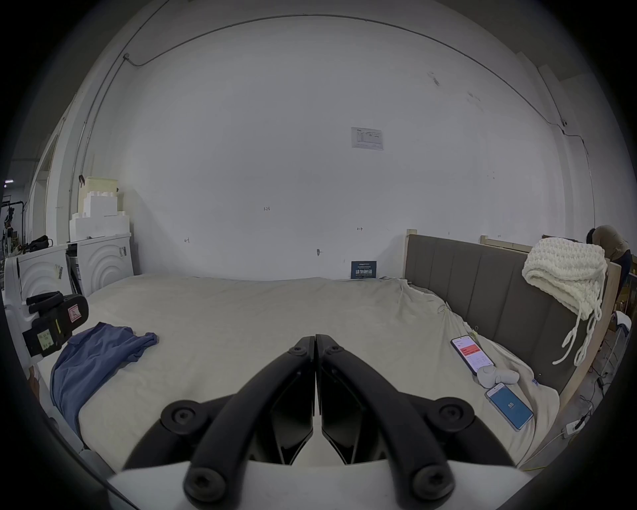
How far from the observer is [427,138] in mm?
1115

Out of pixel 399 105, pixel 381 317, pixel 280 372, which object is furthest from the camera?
pixel 399 105

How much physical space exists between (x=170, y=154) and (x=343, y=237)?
1.54 metres

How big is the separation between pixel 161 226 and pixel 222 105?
107.5cm

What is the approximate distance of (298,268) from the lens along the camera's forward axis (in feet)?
4.10

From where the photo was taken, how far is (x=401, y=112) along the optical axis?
1.08 m

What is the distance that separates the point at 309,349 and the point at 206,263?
1.40 m

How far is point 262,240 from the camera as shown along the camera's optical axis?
1.21m

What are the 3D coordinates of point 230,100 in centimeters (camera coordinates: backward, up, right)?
(-102.1, 119.2, -68.0)

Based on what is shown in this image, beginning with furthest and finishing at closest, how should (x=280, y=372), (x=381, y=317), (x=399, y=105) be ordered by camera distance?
(x=399, y=105) > (x=381, y=317) > (x=280, y=372)

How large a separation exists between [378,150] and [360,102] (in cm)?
41.7

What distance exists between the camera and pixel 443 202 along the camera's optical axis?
3.931 ft

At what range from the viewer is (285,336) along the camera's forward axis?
566 mm

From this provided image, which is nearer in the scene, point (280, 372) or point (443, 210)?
point (280, 372)

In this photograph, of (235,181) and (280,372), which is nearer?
(280,372)

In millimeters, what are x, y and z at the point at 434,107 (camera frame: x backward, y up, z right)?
(-1059, 1244, 971)

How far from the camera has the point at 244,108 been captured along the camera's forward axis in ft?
3.42

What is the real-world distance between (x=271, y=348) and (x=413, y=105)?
180.6 centimetres

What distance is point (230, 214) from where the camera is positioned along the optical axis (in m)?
1.18

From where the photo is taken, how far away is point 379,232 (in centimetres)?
122.7

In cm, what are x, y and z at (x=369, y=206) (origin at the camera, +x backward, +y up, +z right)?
(-119.8, 32.4, 33.3)

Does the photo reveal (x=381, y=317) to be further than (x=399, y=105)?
No

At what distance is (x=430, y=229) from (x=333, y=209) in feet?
2.41
